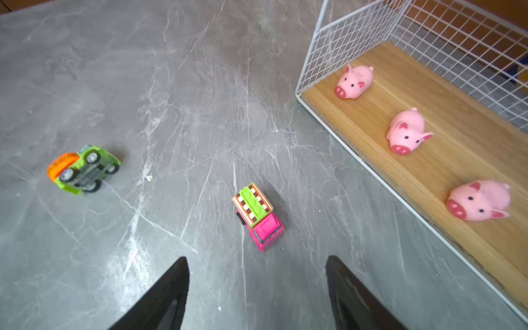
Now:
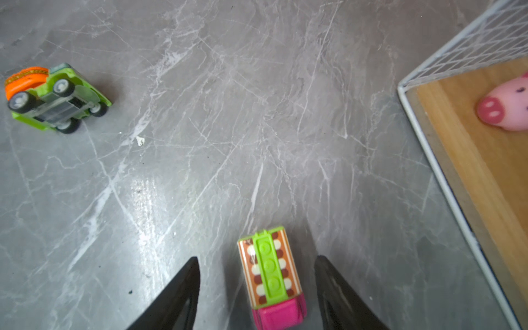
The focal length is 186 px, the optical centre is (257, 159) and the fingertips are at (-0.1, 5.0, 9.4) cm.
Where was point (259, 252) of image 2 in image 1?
[245, 198]
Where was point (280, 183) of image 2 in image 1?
[248, 169]
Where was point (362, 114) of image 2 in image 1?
[282, 116]
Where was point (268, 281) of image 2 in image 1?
[254, 210]
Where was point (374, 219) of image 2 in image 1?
[307, 168]
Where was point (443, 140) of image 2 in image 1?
[326, 114]
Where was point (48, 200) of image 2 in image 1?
[93, 239]
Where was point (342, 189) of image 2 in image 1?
[284, 159]
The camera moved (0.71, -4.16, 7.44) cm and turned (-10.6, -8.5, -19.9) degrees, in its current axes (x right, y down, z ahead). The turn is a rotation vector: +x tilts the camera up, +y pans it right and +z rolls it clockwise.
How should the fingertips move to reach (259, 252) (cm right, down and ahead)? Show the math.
Match in image 1: (245, 198)
Lens distortion: small
Corrected for the turn = (245, 198) rotated by (10.6, 8.5, 19.9) degrees = (266, 162)
Disparity in y = 162 - 252 = -90 px
Pixels from centre = 162 - 159 = 3 px
Depth = (focal length * move down - pixels from centre * move ahead) / disparity = (186 * (-4.16) - 3 * 7.44) / (-90) = (-773.76 - 22.32) / (-90) = -796.08 / (-90) = 8.8 cm
Right of the camera ~ 0.1 cm
Down from the camera ~ 4.2 cm
Offset = (right, down, depth) - fingertips = (0.1, 4.2, 8.8) - (-0.1, 5.0, 9.4) = (0.2, -0.8, -0.6) cm
Between the fingers? maybe
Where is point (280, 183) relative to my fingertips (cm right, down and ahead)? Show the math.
Match in image 1: (248, 169)
Lens distortion: small
Corrected for the turn = (248, 169) rotated by (10.6, 8.5, 19.9) degrees = (278, 136)
Disparity in y = 136 - 183 = -47 px
Pixels from centre = 136 - 159 = -23 px
Depth = (focal length * move down - pixels from centre * move ahead) / disparity = (186 * (-4.16) - (-23) * 7.44) / (-47) = (-773.76 - (-171.12)) / (-47) = -602.64 / (-47) = 12.8 cm
Right of the camera ~ 1.6 cm
Down from the camera ~ 1.5 cm
Offset = (right, down, depth) - fingertips = (1.6, 1.5, 12.8) - (-0.1, 5.0, 9.4) = (1.7, -3.5, 3.4) cm
Between the fingers? no
